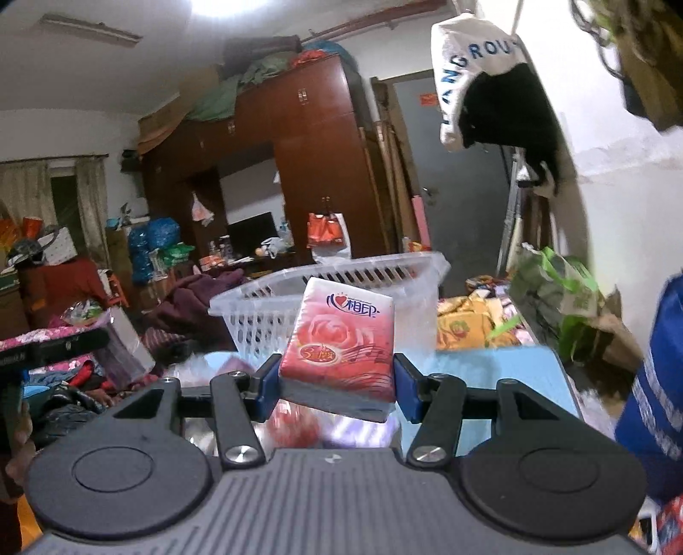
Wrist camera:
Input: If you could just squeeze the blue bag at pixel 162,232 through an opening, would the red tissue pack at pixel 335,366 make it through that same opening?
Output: yes
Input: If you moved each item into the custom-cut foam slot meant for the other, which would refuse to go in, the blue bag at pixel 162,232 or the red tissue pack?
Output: the blue bag
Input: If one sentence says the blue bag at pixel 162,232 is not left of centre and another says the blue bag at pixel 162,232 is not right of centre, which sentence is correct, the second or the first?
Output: the second
